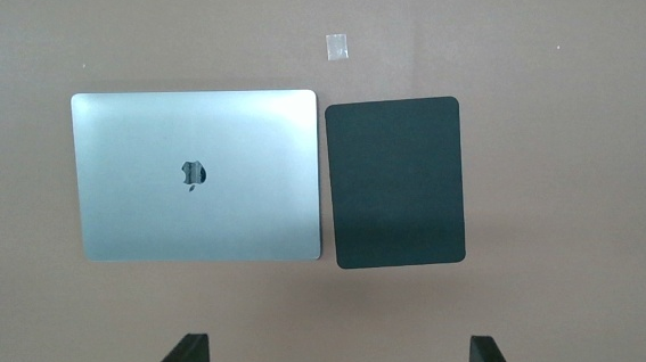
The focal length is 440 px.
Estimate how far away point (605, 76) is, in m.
0.53
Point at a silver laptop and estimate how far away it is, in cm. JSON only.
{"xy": [190, 174], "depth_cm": 54.6}
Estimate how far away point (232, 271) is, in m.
0.57
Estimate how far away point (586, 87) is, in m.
0.53
